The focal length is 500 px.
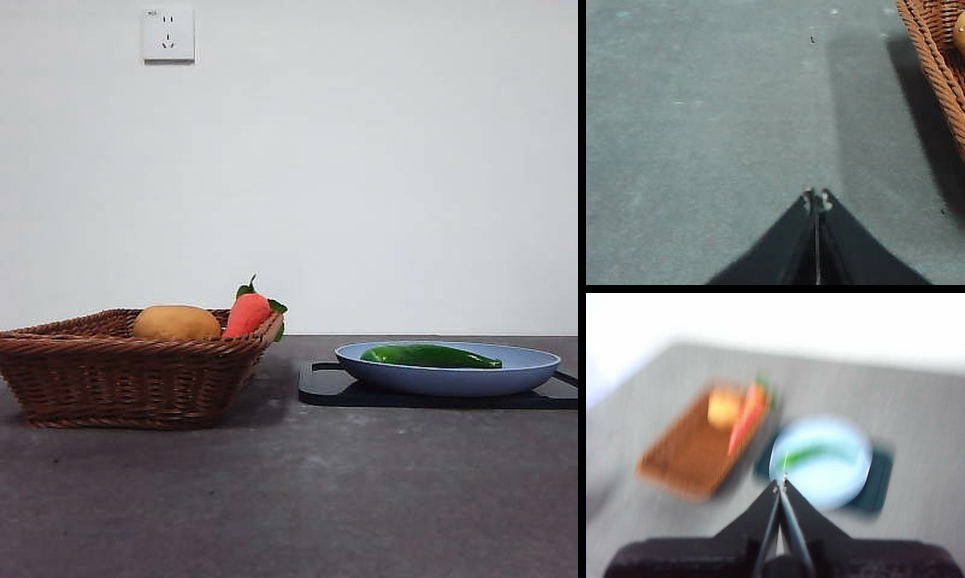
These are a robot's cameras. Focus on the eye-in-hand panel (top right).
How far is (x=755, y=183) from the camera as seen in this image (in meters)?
0.317

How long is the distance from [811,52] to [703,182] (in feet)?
0.652

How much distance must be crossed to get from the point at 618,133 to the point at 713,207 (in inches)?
4.14

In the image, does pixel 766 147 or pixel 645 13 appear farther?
pixel 645 13

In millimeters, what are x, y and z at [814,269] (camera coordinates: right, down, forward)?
(9, 30, 121)

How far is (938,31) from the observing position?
43.0 cm

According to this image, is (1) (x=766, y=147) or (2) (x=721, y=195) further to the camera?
(1) (x=766, y=147)

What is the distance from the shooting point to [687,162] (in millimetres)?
336

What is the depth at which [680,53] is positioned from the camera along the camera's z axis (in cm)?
46.5

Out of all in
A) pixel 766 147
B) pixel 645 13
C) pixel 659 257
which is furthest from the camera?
pixel 645 13

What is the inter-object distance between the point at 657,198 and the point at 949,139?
20.2 centimetres

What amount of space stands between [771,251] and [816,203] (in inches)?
1.08

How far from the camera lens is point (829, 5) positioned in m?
0.565

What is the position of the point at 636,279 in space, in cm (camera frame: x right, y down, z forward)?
(-6.8, 6.7, 26.2)

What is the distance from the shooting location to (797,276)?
3.89 inches

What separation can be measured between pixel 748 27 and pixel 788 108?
0.525ft

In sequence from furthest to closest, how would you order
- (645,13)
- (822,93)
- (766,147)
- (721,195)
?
(645,13) > (822,93) > (766,147) > (721,195)

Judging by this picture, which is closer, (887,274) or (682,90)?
(887,274)

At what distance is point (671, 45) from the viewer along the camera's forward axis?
1.569 ft

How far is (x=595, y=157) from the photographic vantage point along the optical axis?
0.342 meters

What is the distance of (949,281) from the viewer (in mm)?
255

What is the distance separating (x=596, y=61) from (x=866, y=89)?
0.240 metres

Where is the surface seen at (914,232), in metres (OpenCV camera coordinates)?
(0.078, 0.051, 0.281)
